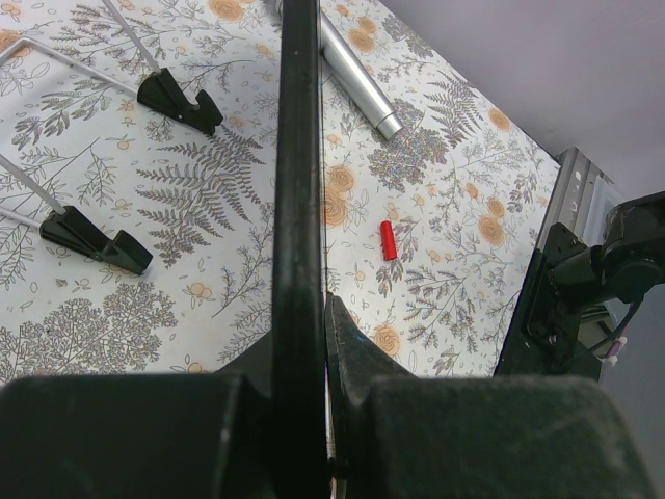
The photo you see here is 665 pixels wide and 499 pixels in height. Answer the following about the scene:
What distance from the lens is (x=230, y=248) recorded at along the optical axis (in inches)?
13.42

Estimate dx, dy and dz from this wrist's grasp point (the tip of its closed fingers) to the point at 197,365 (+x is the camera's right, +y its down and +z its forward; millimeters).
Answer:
(-90, 63, 144)

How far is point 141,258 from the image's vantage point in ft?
0.946

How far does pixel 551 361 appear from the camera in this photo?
442 mm

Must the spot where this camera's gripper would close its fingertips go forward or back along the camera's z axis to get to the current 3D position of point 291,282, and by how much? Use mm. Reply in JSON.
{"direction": "back", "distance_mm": 82}

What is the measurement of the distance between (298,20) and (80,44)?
372 millimetres

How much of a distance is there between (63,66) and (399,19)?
46.7 cm

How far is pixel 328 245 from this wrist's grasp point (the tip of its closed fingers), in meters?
0.236

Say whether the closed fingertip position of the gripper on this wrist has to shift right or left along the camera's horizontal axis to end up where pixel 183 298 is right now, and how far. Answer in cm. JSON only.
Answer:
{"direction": "left", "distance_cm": 10.5}

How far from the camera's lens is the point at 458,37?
2.062ft

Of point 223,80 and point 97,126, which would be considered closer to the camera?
point 97,126

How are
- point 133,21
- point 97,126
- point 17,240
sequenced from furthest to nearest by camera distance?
point 133,21
point 97,126
point 17,240

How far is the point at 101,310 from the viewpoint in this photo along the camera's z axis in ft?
0.924

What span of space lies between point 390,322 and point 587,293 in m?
0.251

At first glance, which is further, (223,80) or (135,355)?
(223,80)

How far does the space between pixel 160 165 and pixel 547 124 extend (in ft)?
1.995

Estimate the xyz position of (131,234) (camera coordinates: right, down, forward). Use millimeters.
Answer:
(-148, -14, 311)

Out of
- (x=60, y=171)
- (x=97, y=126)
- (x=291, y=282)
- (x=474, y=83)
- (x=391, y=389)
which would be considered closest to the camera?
(x=391, y=389)

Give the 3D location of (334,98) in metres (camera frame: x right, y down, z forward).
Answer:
(0.011, -0.180, 0.472)

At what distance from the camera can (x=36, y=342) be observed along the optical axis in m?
0.259

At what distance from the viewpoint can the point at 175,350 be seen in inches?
11.45

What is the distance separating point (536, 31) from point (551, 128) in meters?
0.155

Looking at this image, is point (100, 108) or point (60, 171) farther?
point (100, 108)

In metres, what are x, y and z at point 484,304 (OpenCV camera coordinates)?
(0.173, 0.055, 0.438)

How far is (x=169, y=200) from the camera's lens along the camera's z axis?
336 millimetres

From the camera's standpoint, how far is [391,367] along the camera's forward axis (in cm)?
8.5

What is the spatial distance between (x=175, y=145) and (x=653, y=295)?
67.0 cm
